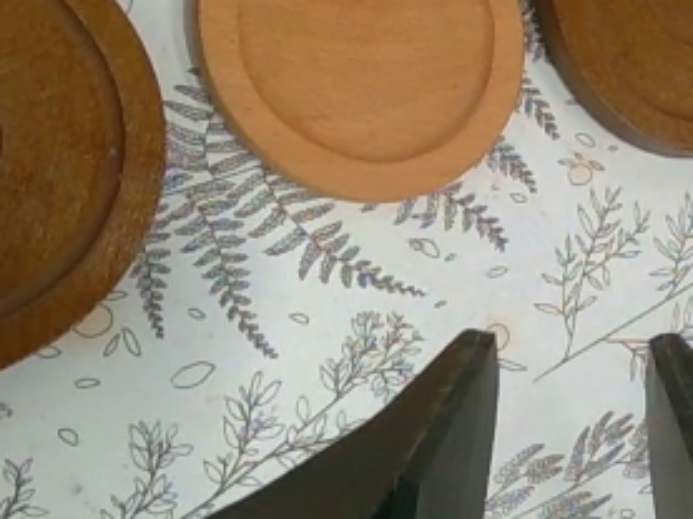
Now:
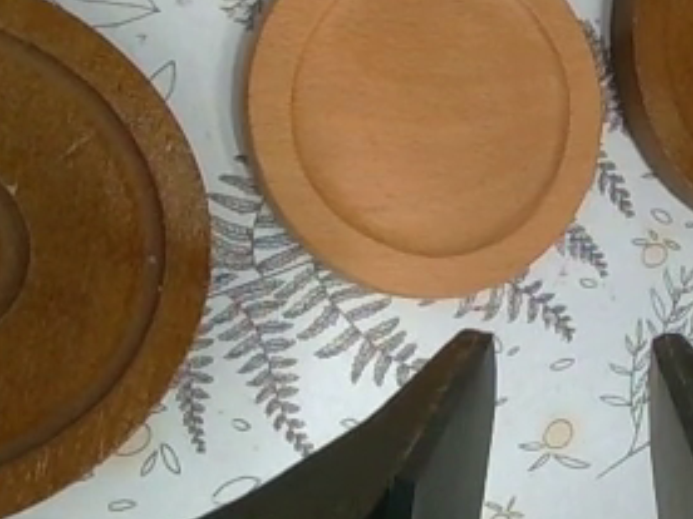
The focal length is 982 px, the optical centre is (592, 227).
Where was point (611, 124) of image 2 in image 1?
[534, 54]
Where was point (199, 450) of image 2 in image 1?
[158, 335]
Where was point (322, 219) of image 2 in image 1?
[269, 125]
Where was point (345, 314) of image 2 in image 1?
[292, 216]
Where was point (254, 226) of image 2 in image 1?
[207, 133]
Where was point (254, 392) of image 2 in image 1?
[209, 284]
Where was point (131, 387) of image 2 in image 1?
[94, 268]
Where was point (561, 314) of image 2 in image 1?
[493, 225]
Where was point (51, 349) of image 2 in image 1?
[21, 229]
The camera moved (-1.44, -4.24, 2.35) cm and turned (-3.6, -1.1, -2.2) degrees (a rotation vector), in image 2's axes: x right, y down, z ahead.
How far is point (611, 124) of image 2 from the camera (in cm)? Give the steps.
In image 1: (534, 54)
Lens distortion: small
Corrected for the turn = (534, 54) rotated by (3.6, 1.1, 2.2) degrees = (560, -12)
Parallax in y = -12 - 124 = -136 px
Pixels from centre = -12 - 227 = -239 px
Depth = (focal length × move down - pixels from centre × move ahead) / parallax = (982 × (-4.24) - (-239) × 2.35) / (-136) = (-4163.68 - (-561.65)) / (-136) = -3602.03 / (-136) = 26.5 cm
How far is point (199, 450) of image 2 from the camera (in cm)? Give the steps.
In image 1: (158, 335)
Lens distortion: small
Corrected for the turn = (158, 335) rotated by (3.6, 1.1, 2.2) degrees = (180, 256)
Parallax in y = 256 - 450 = -194 px
Pixels from centre = 256 - 227 = 29 px
Depth = (focal length × move down - pixels from centre × move ahead) / parallax = (982 × (-4.24) - 29 × 2.35) / (-194) = (-4163.68 - 68.15) / (-194) = -4231.83 / (-194) = 21.8 cm
